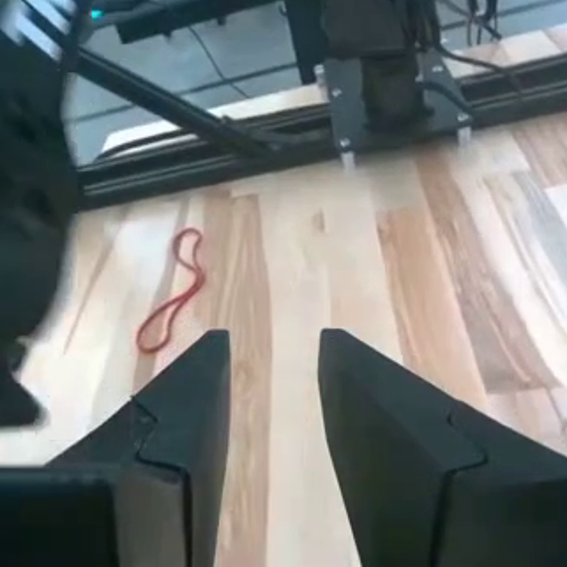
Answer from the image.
Compared with the jaws, the red strip at [173, 304] is off to the left.
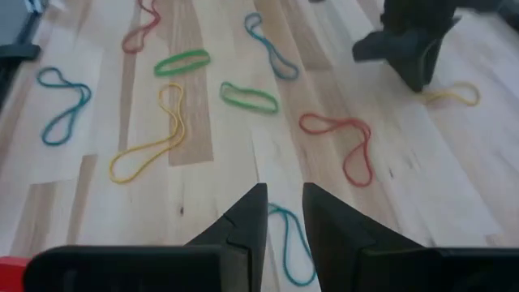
Compared with the jaws, the red strip at [337, 122] is off to the right.
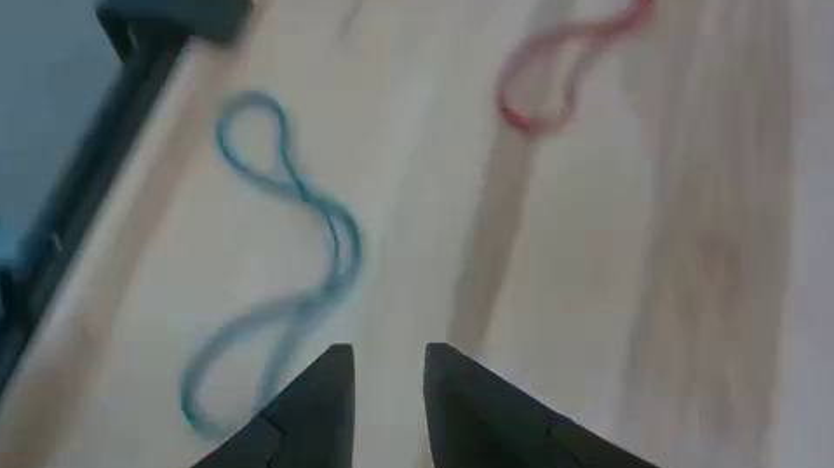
Compared with the jaws, the red strip is off to the right.
